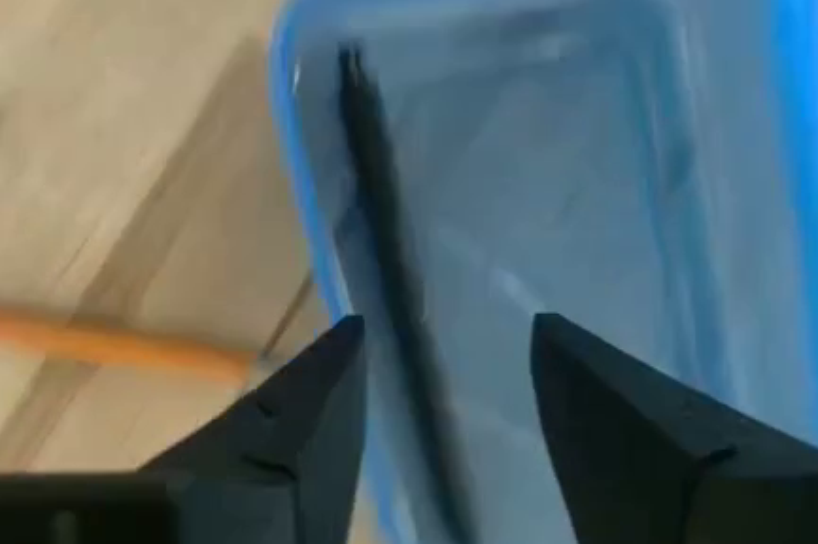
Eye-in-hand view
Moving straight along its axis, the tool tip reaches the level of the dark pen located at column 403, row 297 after 6cm.
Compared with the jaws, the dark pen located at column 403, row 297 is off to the left.
